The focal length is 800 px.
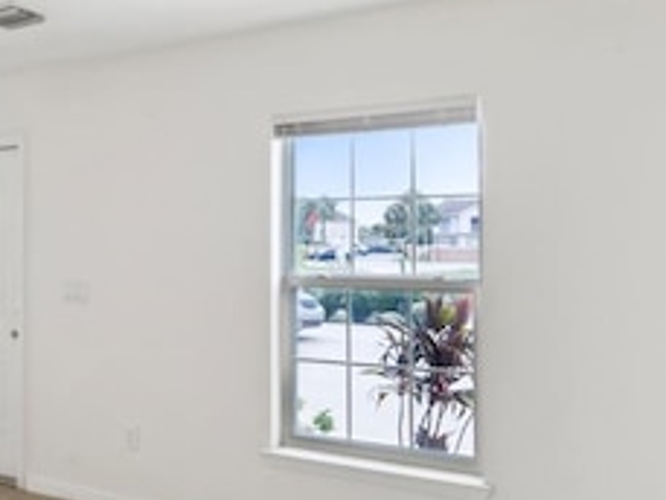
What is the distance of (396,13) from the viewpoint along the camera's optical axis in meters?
3.53

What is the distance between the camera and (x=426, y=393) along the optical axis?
359cm

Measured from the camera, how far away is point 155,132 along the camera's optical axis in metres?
3.99

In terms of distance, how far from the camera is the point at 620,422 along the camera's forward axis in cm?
323

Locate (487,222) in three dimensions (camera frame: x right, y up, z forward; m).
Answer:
(0.55, 0.11, 3.41)

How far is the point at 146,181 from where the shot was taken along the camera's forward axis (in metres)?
4.01

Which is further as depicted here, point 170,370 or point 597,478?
point 170,370

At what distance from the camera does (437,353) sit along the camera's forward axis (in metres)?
3.57

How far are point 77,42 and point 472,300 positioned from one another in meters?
2.17

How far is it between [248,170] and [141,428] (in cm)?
144

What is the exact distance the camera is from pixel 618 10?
3.24 meters

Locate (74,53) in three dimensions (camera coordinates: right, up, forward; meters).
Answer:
(-1.35, 1.03, 4.00)

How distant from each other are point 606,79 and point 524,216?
0.55 metres

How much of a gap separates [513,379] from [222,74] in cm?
185

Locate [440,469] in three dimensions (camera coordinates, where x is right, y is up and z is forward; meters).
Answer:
(0.40, -0.91, 3.54)

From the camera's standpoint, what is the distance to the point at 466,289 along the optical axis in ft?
11.4

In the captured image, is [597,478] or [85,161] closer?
[597,478]

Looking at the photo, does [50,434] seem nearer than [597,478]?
No

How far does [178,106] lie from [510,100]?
4.97 ft

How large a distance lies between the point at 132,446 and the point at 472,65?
2409 mm

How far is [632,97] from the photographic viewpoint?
10.6 ft
